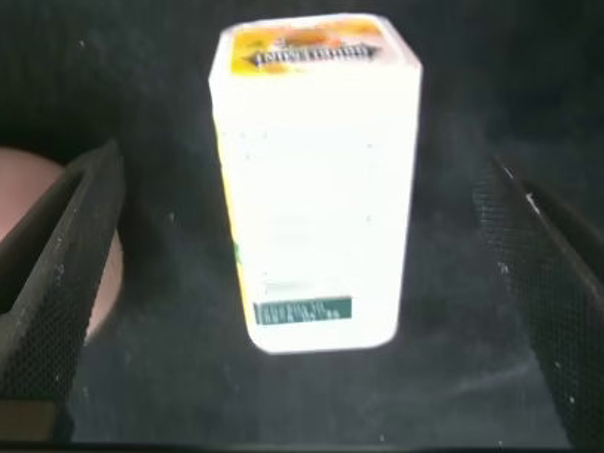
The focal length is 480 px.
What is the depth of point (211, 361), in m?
0.187
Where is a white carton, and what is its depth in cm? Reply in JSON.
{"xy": [315, 75], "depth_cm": 8.8}
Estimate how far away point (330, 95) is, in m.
0.089
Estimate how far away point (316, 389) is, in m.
0.194
